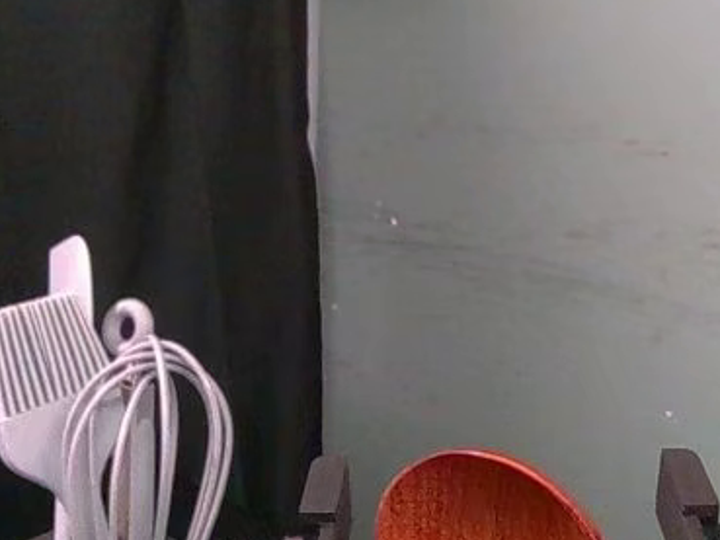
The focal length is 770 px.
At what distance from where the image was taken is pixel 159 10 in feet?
2.662

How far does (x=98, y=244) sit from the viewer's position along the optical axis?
845 millimetres

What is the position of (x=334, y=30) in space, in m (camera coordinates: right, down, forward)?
(-0.029, -0.278, 0.876)

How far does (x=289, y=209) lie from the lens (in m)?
0.903

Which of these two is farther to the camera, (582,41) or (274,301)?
(274,301)

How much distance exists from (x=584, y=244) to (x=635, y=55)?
0.183m

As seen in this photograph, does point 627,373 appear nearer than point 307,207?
Yes

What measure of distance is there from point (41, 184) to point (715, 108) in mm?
647

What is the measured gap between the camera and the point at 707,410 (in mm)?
664

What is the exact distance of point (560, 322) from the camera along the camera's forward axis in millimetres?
746

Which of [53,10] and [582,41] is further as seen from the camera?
[53,10]

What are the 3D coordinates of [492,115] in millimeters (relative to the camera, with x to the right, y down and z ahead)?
(134, -156, 758)

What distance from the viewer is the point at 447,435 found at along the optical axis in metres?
0.861

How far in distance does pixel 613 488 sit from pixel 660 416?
92 mm

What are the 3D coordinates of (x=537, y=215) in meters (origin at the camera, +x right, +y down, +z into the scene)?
(0.175, -0.054, 0.743)

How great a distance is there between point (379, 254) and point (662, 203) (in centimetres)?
33.7

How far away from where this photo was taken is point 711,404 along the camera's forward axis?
0.660m

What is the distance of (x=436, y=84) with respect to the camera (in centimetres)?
79.7

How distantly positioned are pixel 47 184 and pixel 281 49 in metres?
0.283

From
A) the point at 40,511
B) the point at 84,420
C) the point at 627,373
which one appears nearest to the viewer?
the point at 84,420

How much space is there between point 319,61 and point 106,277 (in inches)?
13.29

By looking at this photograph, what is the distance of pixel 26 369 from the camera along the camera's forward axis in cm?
24.1

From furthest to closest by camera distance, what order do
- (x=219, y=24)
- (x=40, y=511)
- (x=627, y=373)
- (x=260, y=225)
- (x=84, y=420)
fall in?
(x=260, y=225) → (x=219, y=24) → (x=627, y=373) → (x=40, y=511) → (x=84, y=420)
